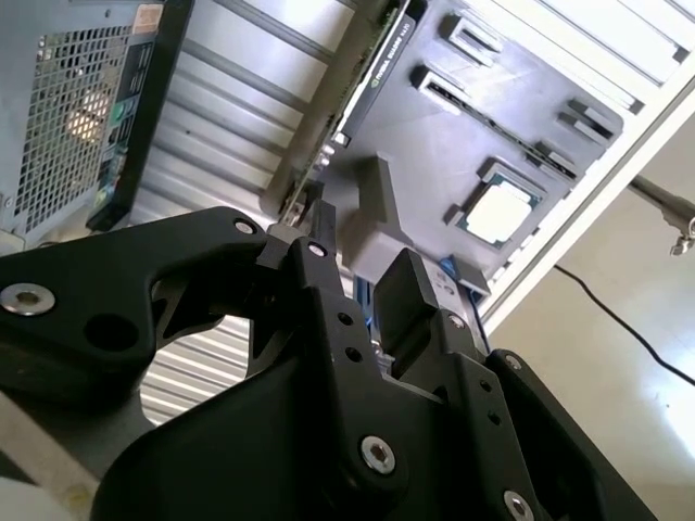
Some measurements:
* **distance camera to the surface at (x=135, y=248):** 8.2 cm
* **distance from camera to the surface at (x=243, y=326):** 43.5 cm
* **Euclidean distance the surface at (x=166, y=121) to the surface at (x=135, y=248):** 28.4 cm
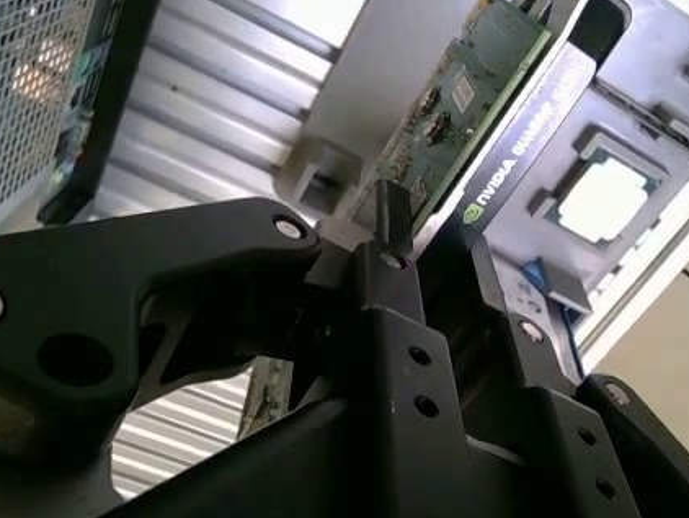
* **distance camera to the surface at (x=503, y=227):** 39.5 cm
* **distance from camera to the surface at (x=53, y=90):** 29.8 cm
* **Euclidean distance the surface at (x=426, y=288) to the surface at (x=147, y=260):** 6.9 cm
